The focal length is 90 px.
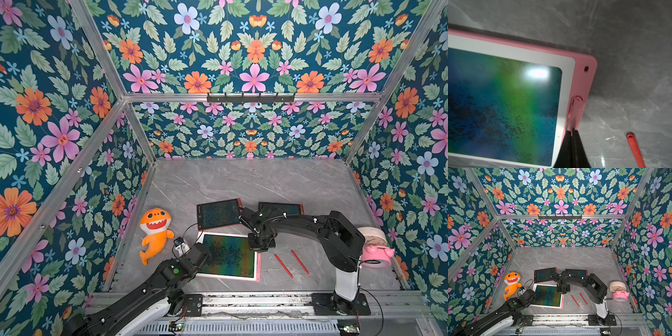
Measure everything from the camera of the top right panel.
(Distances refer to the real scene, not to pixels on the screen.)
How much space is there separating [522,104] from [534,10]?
7.5 cm

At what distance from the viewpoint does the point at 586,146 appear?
0.126 m

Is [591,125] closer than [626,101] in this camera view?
No

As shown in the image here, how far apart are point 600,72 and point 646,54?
0.109 ft

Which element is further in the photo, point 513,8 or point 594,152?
point 594,152

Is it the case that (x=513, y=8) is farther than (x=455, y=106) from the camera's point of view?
No

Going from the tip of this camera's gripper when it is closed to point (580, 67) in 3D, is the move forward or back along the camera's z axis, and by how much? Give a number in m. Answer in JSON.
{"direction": "back", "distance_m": 0.024}

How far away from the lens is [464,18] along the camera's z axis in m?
0.067

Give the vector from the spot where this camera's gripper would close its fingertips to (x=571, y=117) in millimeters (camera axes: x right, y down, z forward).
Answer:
(5, -17, 2)

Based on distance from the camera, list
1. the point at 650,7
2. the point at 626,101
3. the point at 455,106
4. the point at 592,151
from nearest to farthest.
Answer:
the point at 650,7 → the point at 626,101 → the point at 455,106 → the point at 592,151

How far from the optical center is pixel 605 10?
0.055 meters

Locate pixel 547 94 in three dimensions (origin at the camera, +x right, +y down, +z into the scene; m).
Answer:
(-0.011, 0.008, 0.086)

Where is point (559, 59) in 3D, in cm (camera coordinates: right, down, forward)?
(0.0, -1.7, 7.0)

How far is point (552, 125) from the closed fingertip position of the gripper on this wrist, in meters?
0.020

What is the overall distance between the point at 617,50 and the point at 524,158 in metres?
0.181

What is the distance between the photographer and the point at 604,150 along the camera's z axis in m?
0.127

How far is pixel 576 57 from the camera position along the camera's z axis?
0.068 meters

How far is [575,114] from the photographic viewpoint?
9.4cm

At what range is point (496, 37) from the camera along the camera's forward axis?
6.9 centimetres

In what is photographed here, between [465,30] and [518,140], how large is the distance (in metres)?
0.118

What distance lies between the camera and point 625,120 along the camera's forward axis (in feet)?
0.317

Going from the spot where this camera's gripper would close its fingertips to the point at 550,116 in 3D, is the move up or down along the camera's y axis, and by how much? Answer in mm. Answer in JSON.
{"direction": "up", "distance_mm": 18}

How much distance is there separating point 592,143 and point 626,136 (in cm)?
4.2

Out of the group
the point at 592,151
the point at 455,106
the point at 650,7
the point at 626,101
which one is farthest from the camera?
the point at 592,151

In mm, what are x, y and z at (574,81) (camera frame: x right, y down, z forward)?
(13, -2, 78)

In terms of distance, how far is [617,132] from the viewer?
10.7 centimetres
